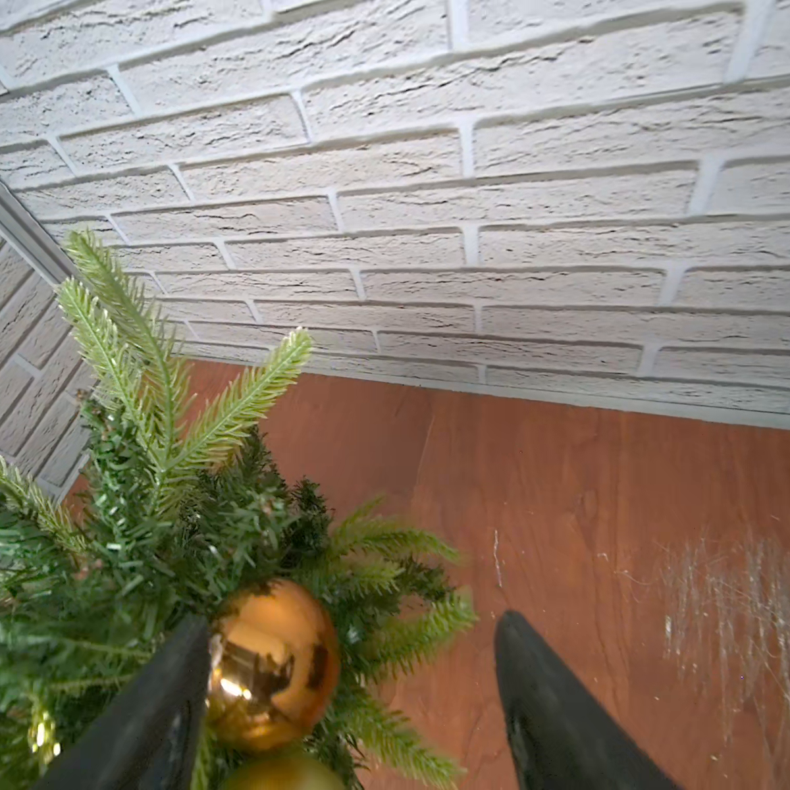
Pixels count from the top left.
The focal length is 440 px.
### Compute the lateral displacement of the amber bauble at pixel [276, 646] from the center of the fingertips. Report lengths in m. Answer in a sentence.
I need to move sideways to line up with the amber bauble at pixel [276, 646], and the move is 0.026 metres to the left.

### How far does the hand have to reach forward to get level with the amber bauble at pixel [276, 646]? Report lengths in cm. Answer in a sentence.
Only counting the approach direction, the amber bauble at pixel [276, 646] is forward of the fingertip plane by 2.8 centimetres.

